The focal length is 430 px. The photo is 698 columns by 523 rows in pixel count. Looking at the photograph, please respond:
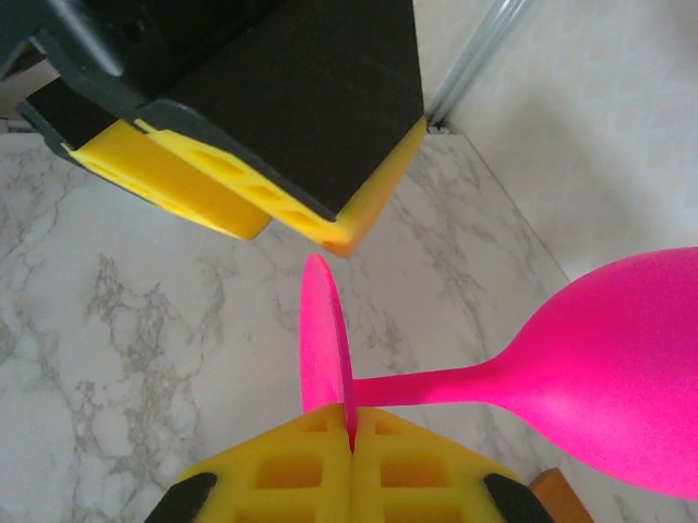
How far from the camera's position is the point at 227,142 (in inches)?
2.68

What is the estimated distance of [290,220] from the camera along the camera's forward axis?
10.1cm

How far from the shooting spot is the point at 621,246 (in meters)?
0.569

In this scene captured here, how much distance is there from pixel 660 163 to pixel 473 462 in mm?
595

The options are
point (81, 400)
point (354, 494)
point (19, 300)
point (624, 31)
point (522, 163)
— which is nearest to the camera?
point (354, 494)

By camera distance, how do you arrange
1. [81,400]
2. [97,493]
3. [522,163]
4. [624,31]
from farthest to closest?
[522,163] > [624,31] > [81,400] > [97,493]

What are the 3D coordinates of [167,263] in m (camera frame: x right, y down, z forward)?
(-0.174, -0.002, 0.411)

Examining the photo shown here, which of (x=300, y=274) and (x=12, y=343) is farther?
(x=300, y=274)

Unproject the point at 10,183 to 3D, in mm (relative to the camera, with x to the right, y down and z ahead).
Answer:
(-315, -76, 396)

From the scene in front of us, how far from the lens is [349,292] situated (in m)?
0.474

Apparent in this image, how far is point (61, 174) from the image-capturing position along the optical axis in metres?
0.421

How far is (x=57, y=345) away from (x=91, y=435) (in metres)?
0.077

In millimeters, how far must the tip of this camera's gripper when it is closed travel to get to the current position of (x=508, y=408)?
56

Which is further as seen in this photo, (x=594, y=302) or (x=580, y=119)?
(x=580, y=119)

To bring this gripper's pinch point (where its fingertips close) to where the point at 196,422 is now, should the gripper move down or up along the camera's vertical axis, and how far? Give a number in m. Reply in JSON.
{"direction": "down", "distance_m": 0.091}

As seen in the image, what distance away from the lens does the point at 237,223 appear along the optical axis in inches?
5.88

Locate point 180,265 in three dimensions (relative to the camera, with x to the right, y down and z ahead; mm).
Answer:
(-163, 0, 415)

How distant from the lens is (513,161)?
0.692 metres

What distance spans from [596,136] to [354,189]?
61.3 centimetres

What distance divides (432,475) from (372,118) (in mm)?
67

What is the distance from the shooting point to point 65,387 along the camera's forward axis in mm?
322

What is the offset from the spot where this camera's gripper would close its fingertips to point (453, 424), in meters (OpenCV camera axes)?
(0.104, 0.124, 0.337)

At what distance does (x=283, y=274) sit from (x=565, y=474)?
36.4 centimetres

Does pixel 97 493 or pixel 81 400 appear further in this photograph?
pixel 81 400

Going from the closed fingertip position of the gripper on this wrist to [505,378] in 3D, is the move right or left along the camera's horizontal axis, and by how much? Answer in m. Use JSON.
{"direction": "right", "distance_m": 0.044}

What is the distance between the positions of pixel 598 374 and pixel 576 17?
638mm

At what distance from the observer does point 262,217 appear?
0.511 ft
